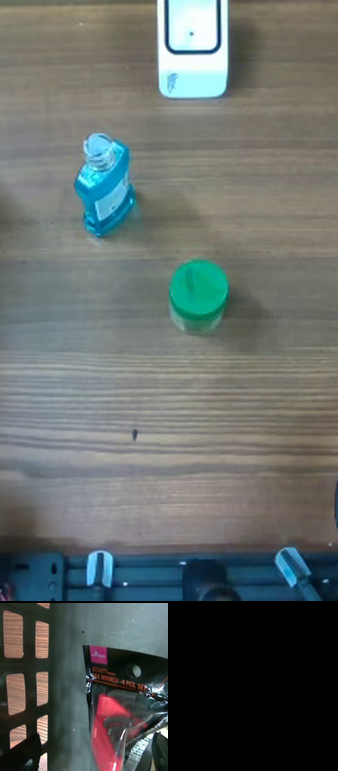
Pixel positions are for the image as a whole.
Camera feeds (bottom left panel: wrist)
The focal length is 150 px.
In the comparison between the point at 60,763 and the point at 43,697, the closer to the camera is the point at 43,697.
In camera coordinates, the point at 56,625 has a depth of 12.0 cm.
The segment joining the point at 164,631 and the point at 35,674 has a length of 9.5 cm.
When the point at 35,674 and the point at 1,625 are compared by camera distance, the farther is the point at 35,674.
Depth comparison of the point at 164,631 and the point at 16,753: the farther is the point at 164,631.
